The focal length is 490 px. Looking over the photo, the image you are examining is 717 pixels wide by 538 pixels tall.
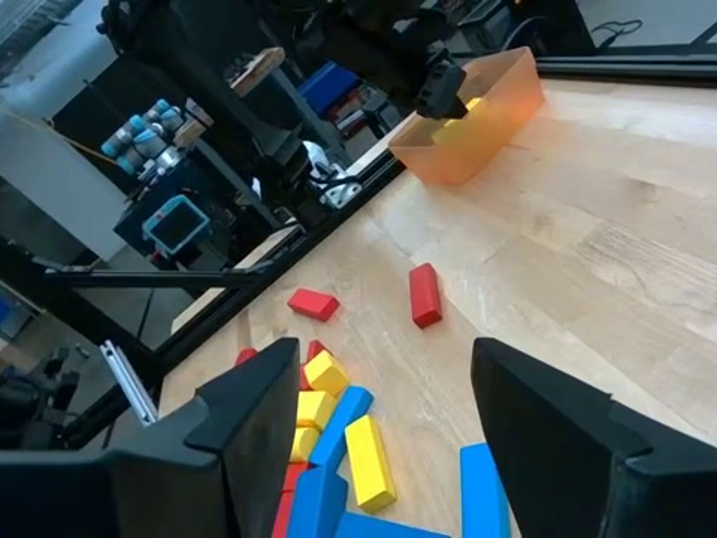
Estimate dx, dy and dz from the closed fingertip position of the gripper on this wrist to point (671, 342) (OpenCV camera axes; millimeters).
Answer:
(188, 27, 195)

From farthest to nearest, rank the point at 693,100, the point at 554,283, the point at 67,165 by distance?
the point at 67,165
the point at 693,100
the point at 554,283

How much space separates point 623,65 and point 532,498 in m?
0.588

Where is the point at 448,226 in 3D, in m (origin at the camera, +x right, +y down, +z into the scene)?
(0.104, -0.049, 0.560)

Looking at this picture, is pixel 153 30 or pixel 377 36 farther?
pixel 153 30

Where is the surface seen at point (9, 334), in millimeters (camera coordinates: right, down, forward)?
(-2920, 545, 3904)

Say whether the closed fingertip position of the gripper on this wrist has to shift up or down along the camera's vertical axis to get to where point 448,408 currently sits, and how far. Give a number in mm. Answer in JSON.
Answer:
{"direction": "down", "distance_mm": 89}

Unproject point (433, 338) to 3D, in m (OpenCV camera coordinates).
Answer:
(0.069, 0.064, 0.442)

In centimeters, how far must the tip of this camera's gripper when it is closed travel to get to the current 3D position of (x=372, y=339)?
39.3

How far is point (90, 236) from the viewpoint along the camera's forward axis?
485.8cm

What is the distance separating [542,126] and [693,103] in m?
0.165

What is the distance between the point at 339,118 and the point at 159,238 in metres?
1.623

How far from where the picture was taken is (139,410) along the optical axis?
2.265ft

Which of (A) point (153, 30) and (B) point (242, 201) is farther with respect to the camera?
(B) point (242, 201)

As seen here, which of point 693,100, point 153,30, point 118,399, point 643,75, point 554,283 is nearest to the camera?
point 554,283

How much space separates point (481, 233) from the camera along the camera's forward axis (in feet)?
1.670

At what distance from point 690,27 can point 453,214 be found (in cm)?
225.8

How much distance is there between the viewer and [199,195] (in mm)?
2743

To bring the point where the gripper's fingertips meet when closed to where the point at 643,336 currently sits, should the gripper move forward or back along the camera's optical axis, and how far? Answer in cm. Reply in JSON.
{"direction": "forward", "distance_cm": 20.9}

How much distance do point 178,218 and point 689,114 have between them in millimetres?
2535

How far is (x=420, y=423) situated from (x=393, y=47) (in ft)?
1.265

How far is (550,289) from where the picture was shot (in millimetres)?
396

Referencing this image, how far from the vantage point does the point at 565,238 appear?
426 millimetres

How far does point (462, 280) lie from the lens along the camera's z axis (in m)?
0.476

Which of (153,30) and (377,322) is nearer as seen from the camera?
(377,322)

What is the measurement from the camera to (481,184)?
1.890 feet

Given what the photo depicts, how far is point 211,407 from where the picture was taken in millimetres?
69
